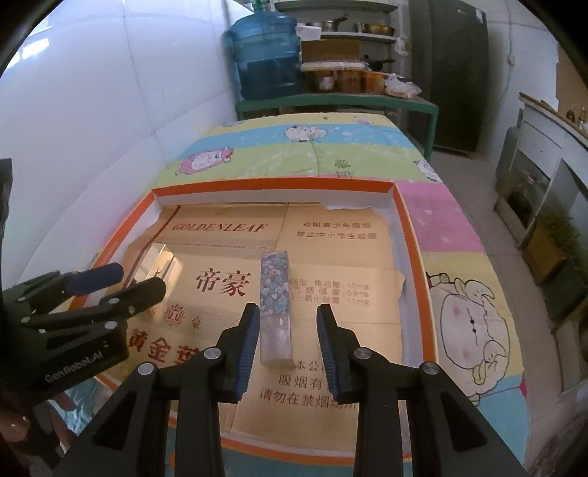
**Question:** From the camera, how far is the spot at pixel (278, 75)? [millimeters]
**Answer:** 690 millimeters.

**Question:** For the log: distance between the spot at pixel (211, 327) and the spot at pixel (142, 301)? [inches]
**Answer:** 2.2 inches.

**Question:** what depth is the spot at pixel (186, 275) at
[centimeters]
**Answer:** 18.8 centimeters.

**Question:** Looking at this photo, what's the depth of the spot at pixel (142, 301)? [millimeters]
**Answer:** 120 millimeters.

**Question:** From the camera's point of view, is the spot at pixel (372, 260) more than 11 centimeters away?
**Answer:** Yes.

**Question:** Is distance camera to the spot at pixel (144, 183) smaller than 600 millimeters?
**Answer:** Yes.

